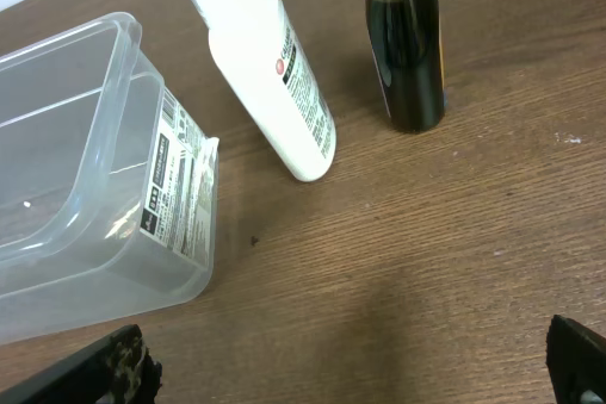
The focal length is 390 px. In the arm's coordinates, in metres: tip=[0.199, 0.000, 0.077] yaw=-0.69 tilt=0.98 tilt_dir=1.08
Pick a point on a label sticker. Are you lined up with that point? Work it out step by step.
Label sticker: pixel (175, 222)
Going straight down, the gripper lands at: (390, 382)
Gap right in the picture ≈ -0.096 m
Gap up in the picture ≈ 0.071 m
Picture right, in the arm's axes = (cos(yaw), sin(yaw)) = (cos(-0.69), sin(-0.69)) = (0.771, -0.637)
Picture up, in the arm's axes = (-sin(yaw), cos(yaw)) = (0.637, 0.771)
Move = gap right * picture right + gap up * picture up = -0.096 * (0.771, -0.637) + 0.071 * (0.637, 0.771) = (-0.029, 0.116) m
Goal = tip + move = (0.199, 0.000) + (-0.029, 0.116) = (0.170, 0.116) m
Distance to move = sqrt((-0.029)^2 + 0.116^2) = 0.120 m
Lined up (within 0.02 m)? 0.120 >= 0.02, so no
